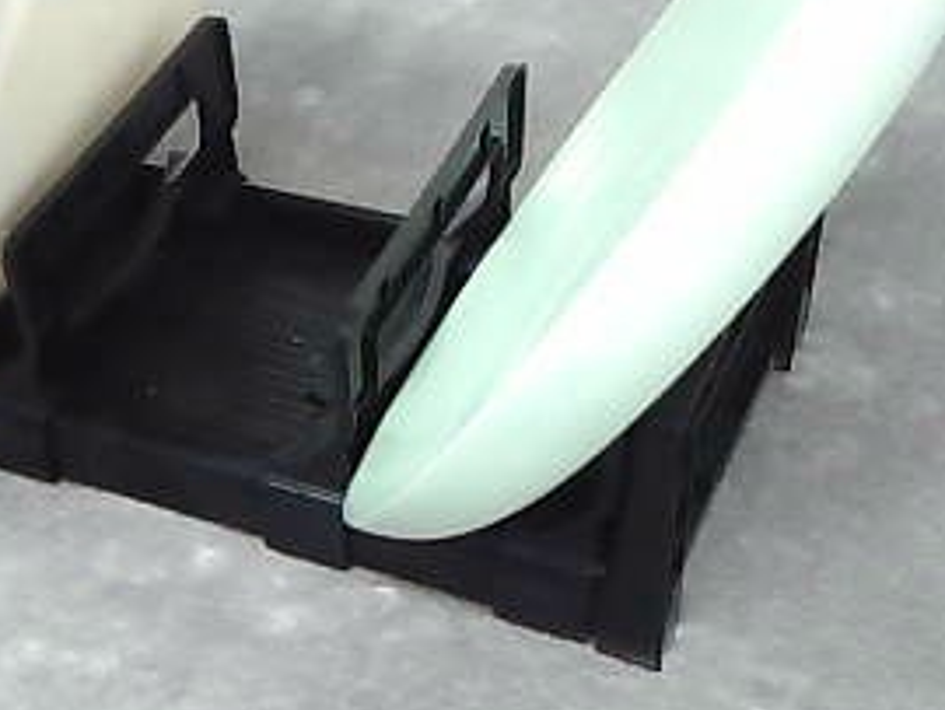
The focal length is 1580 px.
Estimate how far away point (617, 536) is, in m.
0.339
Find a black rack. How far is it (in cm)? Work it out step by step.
Location: (197, 348)
Edges: (63, 476), (202, 21)
Apparent size = √((202 - 63)² + (476 - 21)²) = 476 px
True size ≈ 12.5 cm
Depth = focal length · true size / apparent size = 1580 · 12.5 / 476 = 41.5 cm
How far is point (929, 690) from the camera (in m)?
0.351
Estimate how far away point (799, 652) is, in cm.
36.1
